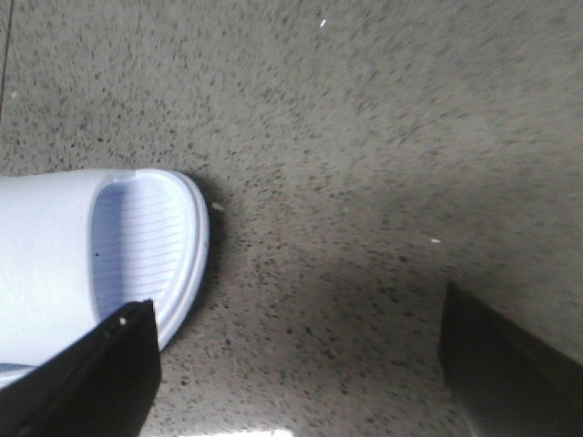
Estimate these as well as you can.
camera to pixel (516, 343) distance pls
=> 8.6 centimetres
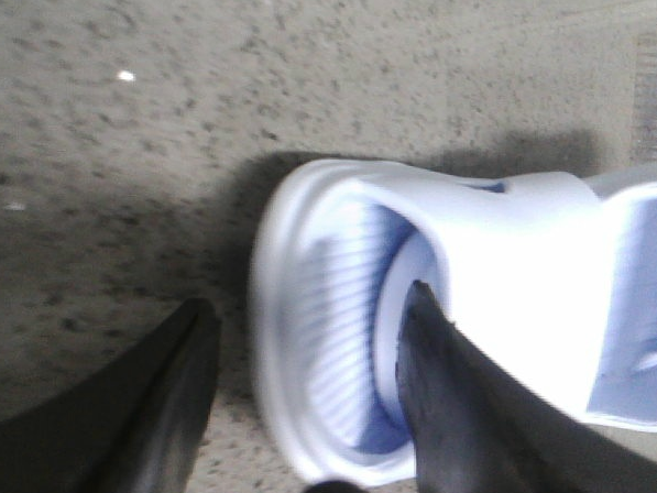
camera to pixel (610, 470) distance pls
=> 6.6 centimetres
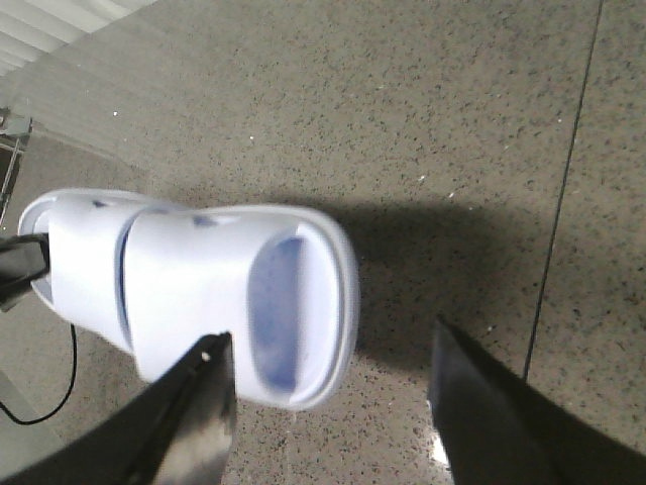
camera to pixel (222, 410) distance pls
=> 10.5 centimetres
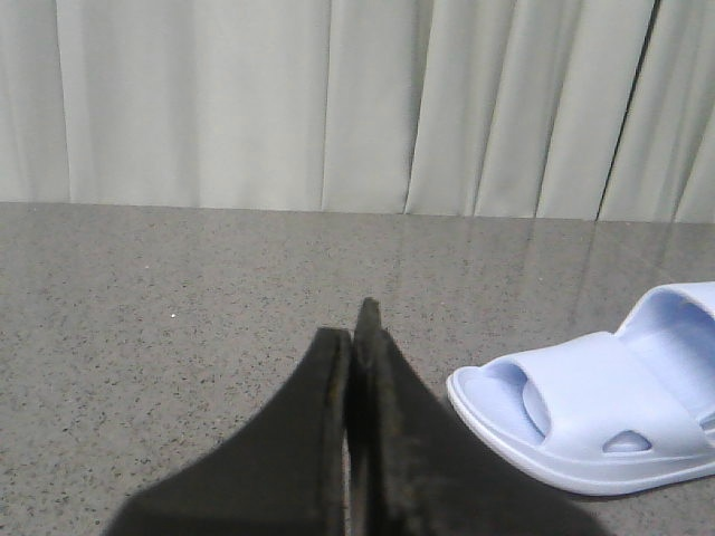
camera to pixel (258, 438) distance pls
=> 7.4 centimetres
